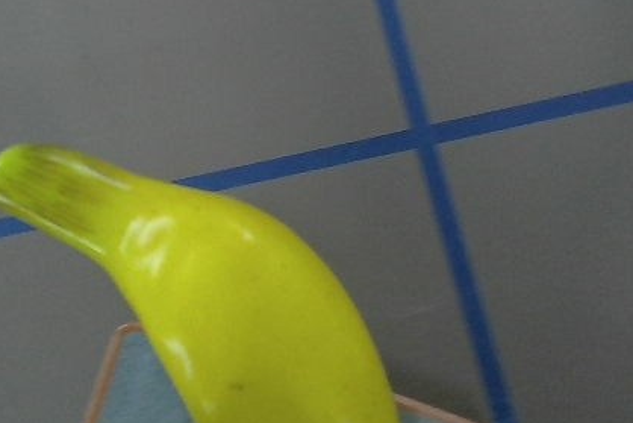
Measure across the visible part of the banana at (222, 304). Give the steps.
Actual size: about 3.7 cm
Endpoints: (159, 356), (301, 242)
Size in pixels = sqrt((301 - 159)^2 + (356 - 242)^2) = 182 px
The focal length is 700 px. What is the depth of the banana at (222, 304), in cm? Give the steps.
Distance = focal length * actual size / size in pixels = 700 * 3.7 / 182 = 14.2 cm
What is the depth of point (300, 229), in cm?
34.7
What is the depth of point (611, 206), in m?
0.31
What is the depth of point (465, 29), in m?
0.34
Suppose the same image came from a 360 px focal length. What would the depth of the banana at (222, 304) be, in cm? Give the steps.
Distance = focal length * actual size / size in pixels = 360 * 3.7 / 182 = 7.3 cm
